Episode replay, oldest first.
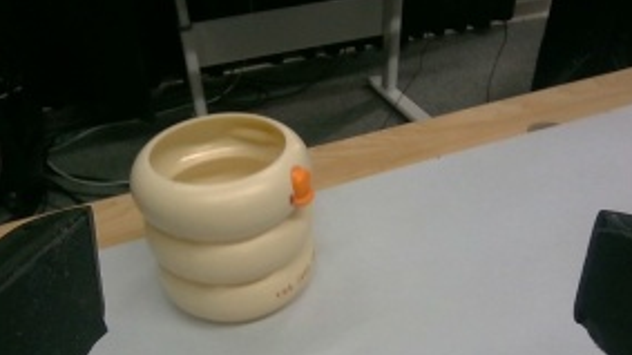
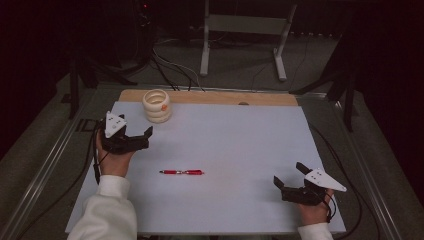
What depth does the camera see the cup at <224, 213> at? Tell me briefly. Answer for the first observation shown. Looks like 0.247m.
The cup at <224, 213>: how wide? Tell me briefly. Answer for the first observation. Roughly 0.096m.
